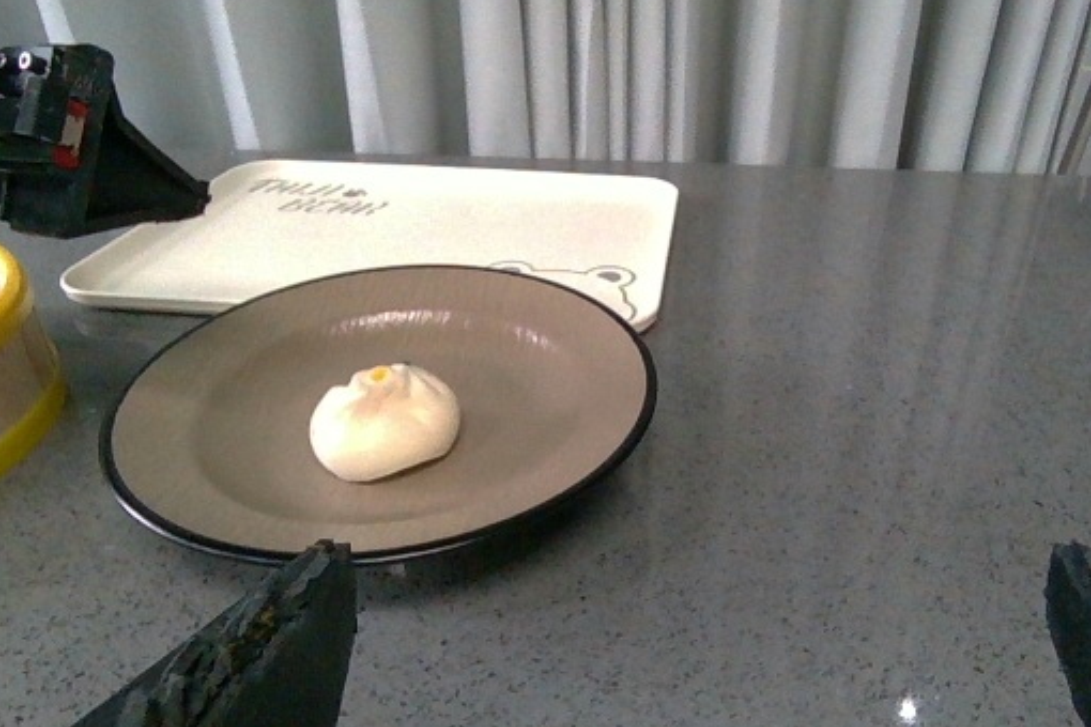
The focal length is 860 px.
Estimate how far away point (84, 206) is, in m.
0.342
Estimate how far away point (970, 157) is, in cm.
77.9
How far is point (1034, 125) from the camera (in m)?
0.754
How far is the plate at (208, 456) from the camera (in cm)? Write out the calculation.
Actual size ≈ 21.4 cm
Opposite edges: (104, 458), (653, 373)
Size in the image = √((653 - 104)² + (458 - 373)²) = 556 px
Depth = focal length · actual size / size in the image = 860 · 21.4 / 556 = 33.1 cm
